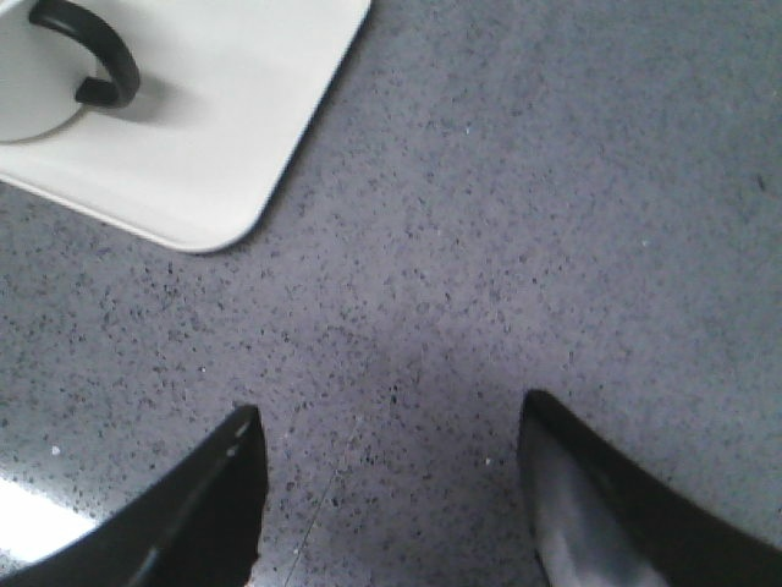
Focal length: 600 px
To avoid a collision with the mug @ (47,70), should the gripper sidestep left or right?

right

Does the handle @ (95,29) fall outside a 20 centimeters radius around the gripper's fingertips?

yes

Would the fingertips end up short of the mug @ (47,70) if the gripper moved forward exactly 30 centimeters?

no

